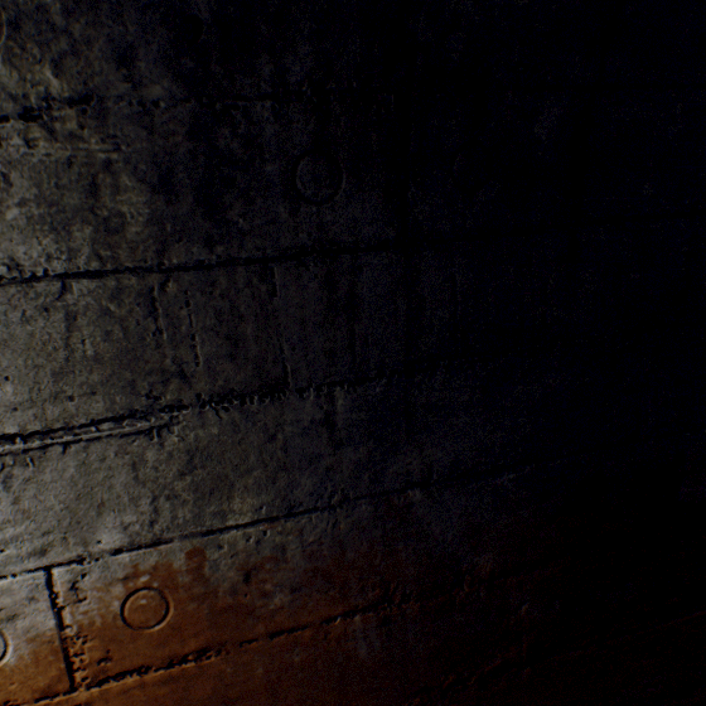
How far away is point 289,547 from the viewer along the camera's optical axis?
3.56 feet

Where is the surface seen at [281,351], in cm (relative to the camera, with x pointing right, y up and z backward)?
(-18, 1, -100)

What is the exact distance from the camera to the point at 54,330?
87 cm

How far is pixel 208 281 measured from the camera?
93cm

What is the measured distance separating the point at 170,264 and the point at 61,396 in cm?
40

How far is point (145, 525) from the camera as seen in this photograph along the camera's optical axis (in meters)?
0.99

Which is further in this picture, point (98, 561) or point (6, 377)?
point (98, 561)

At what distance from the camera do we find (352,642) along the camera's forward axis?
1173 mm

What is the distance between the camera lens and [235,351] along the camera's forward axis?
0.97 m

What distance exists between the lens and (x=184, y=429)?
3.20ft

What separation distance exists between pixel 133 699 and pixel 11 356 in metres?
0.93

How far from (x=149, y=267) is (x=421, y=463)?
857mm

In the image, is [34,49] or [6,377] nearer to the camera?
[34,49]

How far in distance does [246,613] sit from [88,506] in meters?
0.50

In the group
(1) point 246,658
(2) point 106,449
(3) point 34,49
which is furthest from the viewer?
(1) point 246,658

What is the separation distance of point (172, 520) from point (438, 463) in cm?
72

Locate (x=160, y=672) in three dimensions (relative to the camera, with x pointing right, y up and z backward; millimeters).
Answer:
(-505, -833, -1053)

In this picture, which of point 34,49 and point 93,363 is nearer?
point 34,49

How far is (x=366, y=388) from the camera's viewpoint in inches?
42.1

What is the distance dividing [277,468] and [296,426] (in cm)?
12

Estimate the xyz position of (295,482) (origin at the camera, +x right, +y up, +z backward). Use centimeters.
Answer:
(-15, -34, -106)

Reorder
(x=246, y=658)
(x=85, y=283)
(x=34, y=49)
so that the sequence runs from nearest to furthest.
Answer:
(x=34, y=49) < (x=85, y=283) < (x=246, y=658)

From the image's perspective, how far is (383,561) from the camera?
116cm
